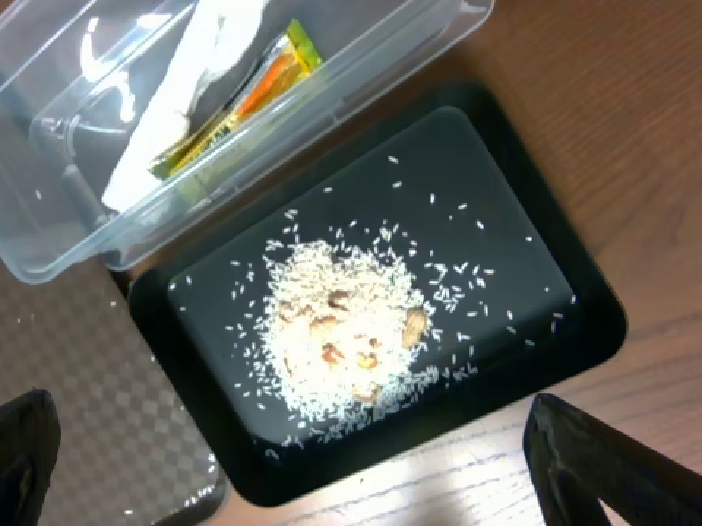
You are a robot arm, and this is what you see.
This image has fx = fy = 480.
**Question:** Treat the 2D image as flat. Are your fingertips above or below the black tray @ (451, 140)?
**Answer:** In the 2D image, the fingertips are below the black tray @ (451, 140).

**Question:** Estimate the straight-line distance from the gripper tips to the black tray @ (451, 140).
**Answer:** Something like 0.260 m.

